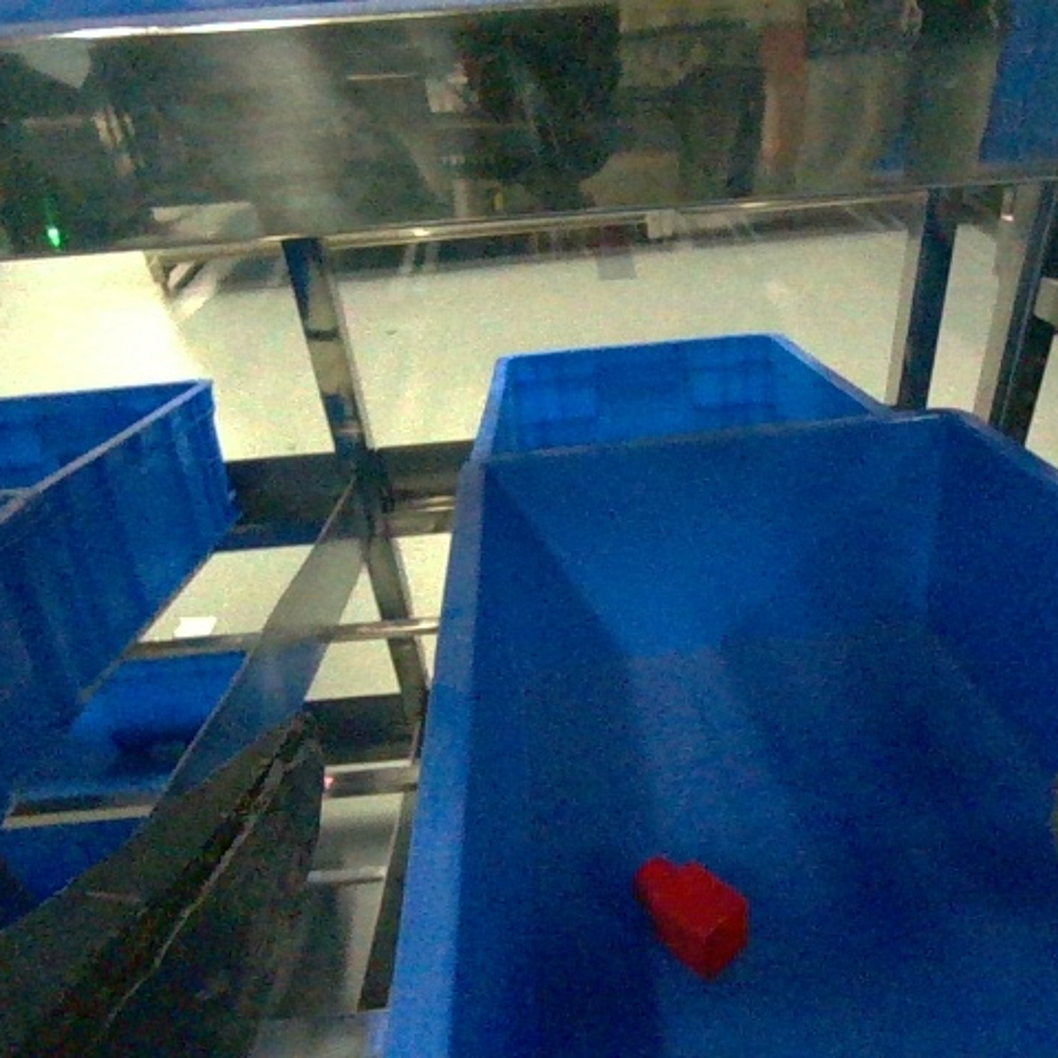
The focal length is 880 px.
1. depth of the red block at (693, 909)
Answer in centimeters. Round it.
about 42 cm
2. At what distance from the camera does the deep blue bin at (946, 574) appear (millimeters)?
about 634 mm
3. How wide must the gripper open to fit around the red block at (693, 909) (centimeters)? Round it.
about 4 cm
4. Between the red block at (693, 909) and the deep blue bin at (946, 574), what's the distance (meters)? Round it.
about 0.34 m
